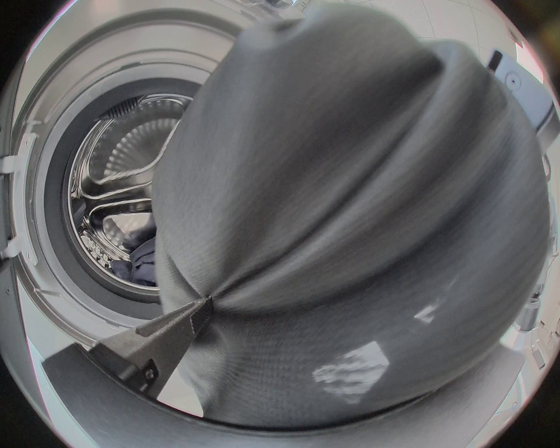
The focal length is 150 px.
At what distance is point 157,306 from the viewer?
0.573 feet

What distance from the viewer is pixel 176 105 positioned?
0.939 ft

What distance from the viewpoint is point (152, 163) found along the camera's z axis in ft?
0.932

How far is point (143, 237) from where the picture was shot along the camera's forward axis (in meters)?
0.323
